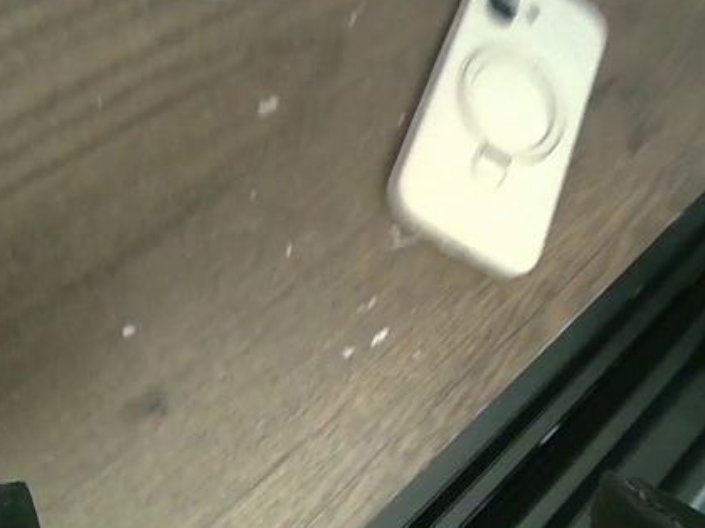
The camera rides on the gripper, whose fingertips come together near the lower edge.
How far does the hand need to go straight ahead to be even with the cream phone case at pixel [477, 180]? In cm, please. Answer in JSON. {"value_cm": 20.6}
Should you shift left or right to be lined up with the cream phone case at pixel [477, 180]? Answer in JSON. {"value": "right"}
